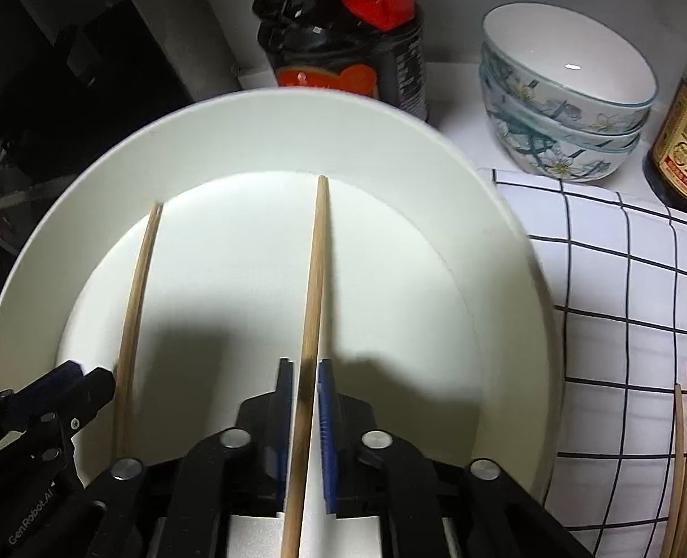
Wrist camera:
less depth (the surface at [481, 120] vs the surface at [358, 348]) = surface at [358, 348]
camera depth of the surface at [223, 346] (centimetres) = 16
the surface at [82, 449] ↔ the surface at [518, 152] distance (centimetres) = 33
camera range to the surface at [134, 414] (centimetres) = 15
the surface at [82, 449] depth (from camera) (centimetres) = 15
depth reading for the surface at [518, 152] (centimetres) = 19
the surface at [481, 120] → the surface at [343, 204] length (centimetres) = 15
